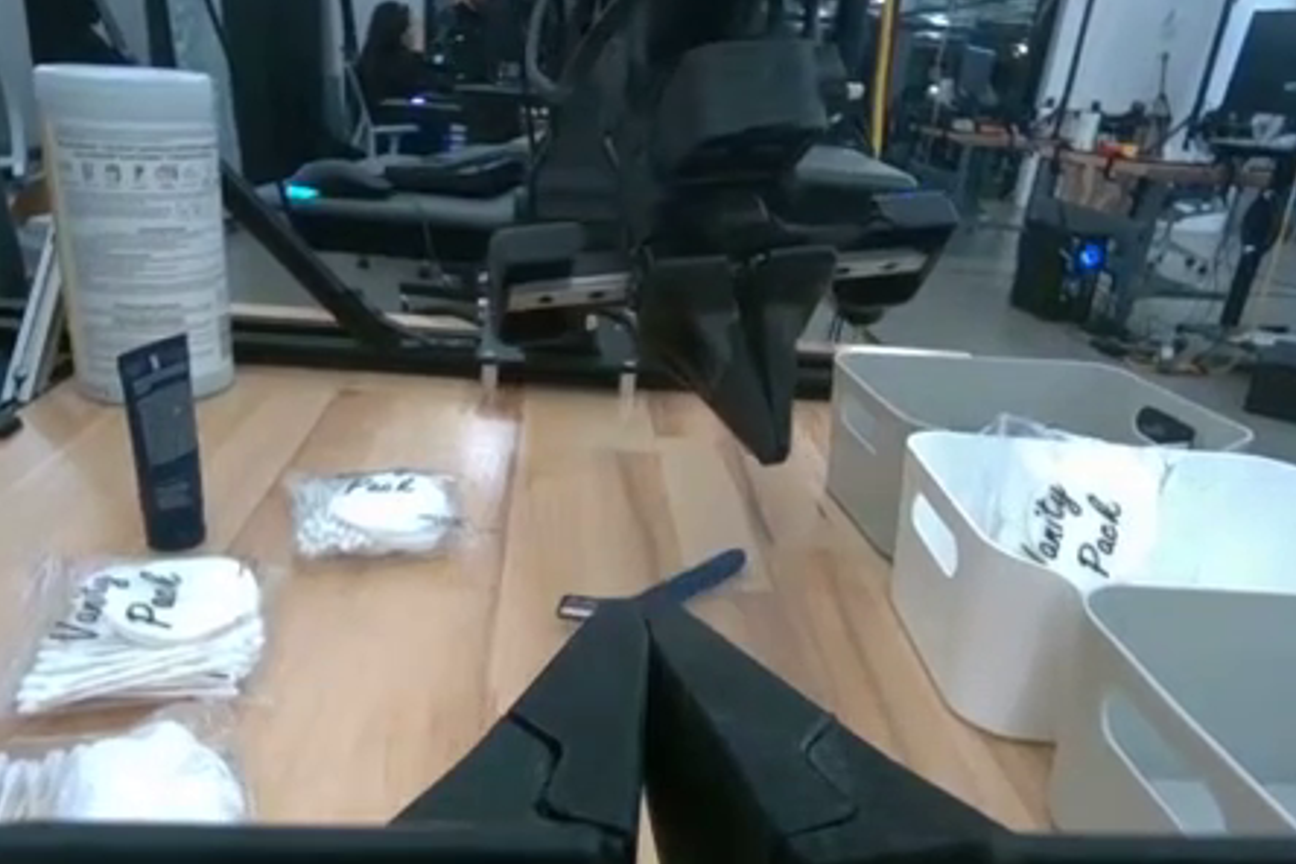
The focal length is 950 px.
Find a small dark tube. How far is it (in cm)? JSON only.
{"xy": [153, 366], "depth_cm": 43.2}
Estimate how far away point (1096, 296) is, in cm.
455.0
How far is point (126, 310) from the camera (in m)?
0.608
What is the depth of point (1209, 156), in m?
4.063
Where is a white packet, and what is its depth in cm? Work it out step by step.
Position in the image: (375, 512)
Edge pixels: (292, 519), (458, 508)
Apparent span = √((458 − 292)² + (519 − 508)²) = 166 px
True span ≈ 8.3 cm
Depth = focal length × true span / apparent span = 950 × 8.3 / 166 = 47.5 cm
